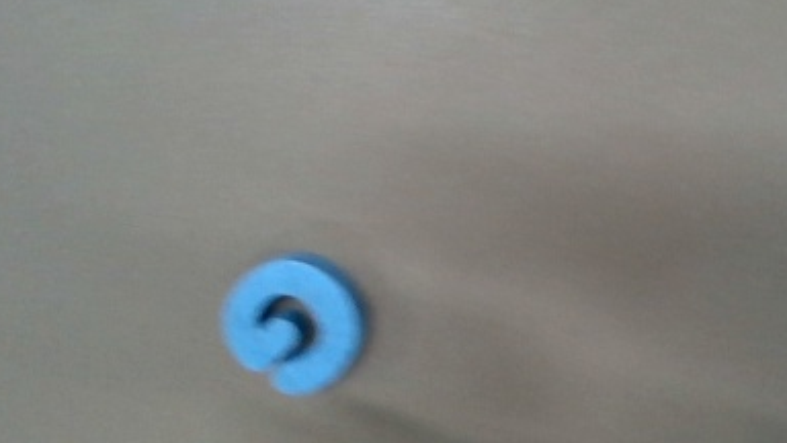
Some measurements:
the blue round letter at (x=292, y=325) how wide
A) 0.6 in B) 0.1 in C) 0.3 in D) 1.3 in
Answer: D
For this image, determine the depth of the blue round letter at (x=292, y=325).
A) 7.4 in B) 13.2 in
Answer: A
